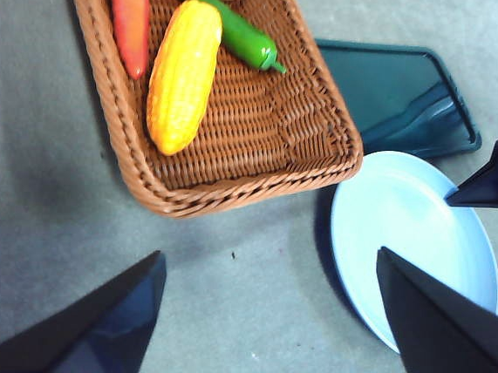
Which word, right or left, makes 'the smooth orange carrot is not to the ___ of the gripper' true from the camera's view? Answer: right
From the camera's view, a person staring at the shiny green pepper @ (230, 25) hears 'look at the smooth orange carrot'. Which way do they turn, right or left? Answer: left
